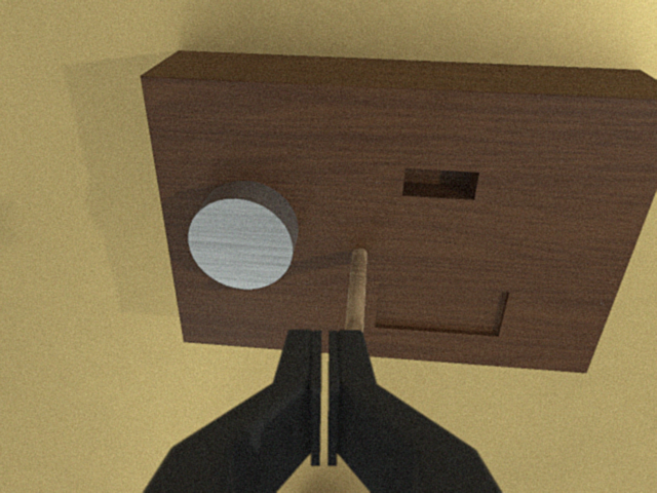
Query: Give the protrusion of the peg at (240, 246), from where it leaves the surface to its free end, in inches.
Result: 0.7
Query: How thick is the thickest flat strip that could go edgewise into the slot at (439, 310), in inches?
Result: 1.1
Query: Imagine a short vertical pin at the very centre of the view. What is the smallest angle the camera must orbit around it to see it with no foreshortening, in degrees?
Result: 58
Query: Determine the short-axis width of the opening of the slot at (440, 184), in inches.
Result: 0.5
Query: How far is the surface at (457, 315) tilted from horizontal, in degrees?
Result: 0
